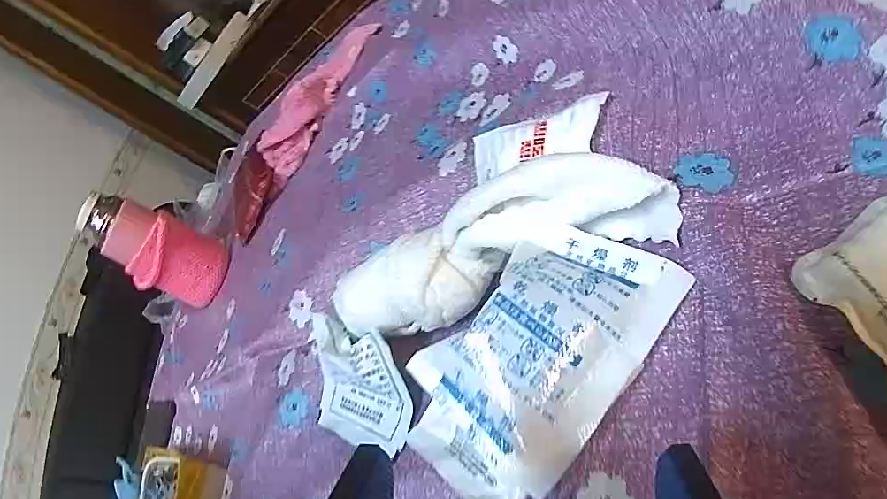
Before I do anything, I need to know how wide the white pouch located at 519,388 is. Use inches.
Answer:
Approx. 2.0 inches.
how long the white pouch located at 519,388 is (inches)?
Answer:
Approx. 4.2 inches.
Find the distance between the white pouch located at 519,388 and the camera. Use inches.
Answer:
Approx. 6.7 inches.
